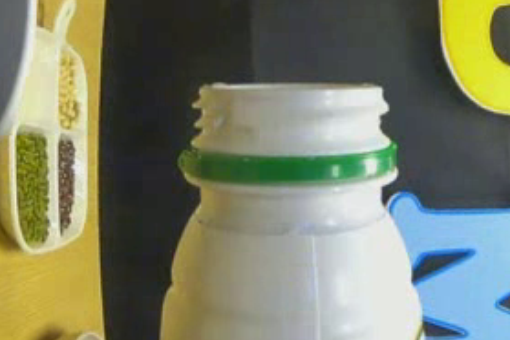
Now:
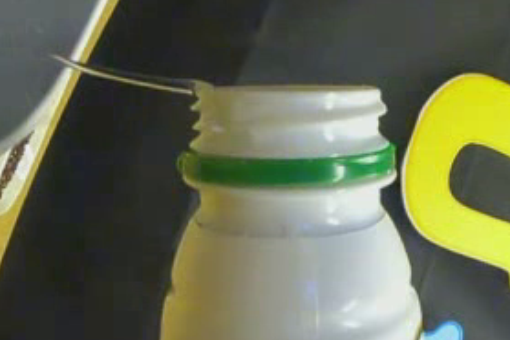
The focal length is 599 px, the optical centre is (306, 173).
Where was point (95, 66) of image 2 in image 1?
[110, 68]
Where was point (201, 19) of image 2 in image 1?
out of view
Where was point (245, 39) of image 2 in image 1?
out of view
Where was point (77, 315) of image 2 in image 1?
hidden
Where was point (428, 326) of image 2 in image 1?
out of view
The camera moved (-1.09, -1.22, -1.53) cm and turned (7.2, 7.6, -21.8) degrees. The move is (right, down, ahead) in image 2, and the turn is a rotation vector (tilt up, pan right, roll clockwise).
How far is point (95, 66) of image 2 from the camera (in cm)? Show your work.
Match in image 1: (110, 68)
Lens distortion: too large to triangulate
Depth by eye ≈ 74.7 cm
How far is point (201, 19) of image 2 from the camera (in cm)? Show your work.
Match in image 1: out of view, so can't triangulate
Depth by eye ≈ 83.5 cm
